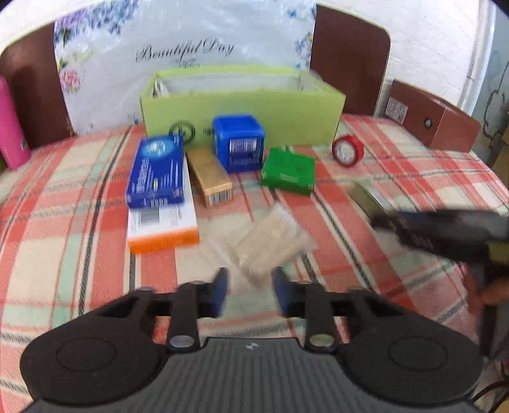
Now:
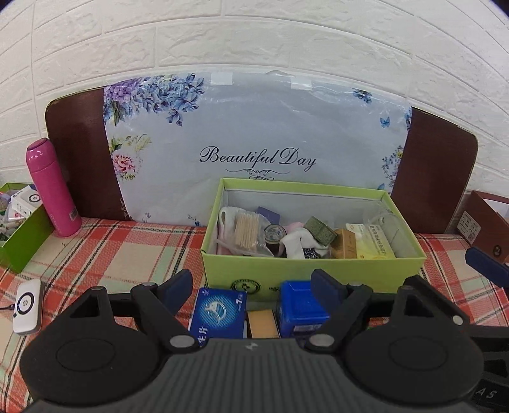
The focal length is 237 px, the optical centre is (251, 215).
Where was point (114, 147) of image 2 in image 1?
[61, 66]
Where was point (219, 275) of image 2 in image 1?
[157, 122]
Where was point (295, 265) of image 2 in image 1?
[224, 97]
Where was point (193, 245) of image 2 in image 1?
[133, 132]
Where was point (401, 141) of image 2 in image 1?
[310, 29]
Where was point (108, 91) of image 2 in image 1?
[58, 23]
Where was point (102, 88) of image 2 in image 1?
[53, 22]
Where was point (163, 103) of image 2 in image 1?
[105, 20]
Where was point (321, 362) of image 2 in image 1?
on the gripper
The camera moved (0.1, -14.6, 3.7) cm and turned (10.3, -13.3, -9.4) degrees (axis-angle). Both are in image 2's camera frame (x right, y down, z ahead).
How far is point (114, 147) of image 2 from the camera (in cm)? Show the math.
In image 1: (61, 66)
Lens distortion: too large to triangulate
Depth by eye ~ 32.8 cm
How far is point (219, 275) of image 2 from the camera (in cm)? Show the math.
In image 1: (157, 122)
Lens distortion: too large to triangulate
Depth by eye ~ 26.1 cm
